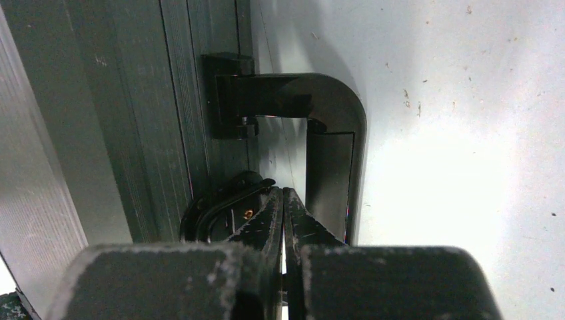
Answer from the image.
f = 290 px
Of the two, point (383, 139) and point (524, 75), which is closest to the camera?
=> point (524, 75)
Point (193, 91) or point (112, 107), farther from camera?
=> point (193, 91)
How far does the camera sit from point (58, 48) in centimeters?
=> 7.9
How far is point (430, 51) from where the picture was taken in centimeters?
=> 11.3
At what distance from the camera does point (160, 99) appear in centimeters?
=> 10.3
Work out how far point (160, 99) is from point (383, 139). Answer in centimeters.
=> 9.8
What's the length of the vector from point (112, 107) to point (58, 48) in centimeters?
=> 2.0
